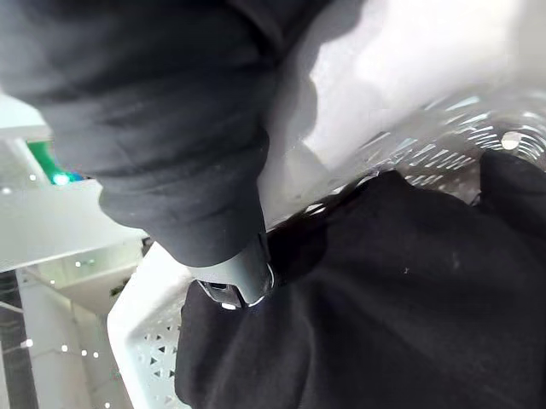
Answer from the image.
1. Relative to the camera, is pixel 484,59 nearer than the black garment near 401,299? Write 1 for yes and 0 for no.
1
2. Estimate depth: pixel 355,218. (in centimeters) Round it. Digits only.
12
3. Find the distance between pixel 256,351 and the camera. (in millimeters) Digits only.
101
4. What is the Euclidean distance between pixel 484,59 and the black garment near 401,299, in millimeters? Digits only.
77
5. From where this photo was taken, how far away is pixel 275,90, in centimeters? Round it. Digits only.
7
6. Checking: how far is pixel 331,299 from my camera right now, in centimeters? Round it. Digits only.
10
